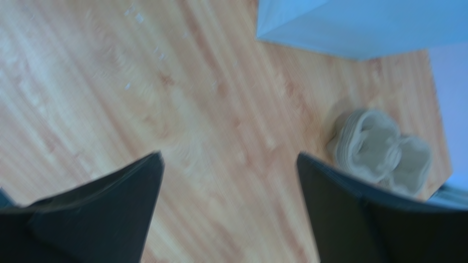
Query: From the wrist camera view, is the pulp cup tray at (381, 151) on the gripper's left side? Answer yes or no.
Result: No.
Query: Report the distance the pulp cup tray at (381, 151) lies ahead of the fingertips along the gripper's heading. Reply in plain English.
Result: That'd be 5 inches.
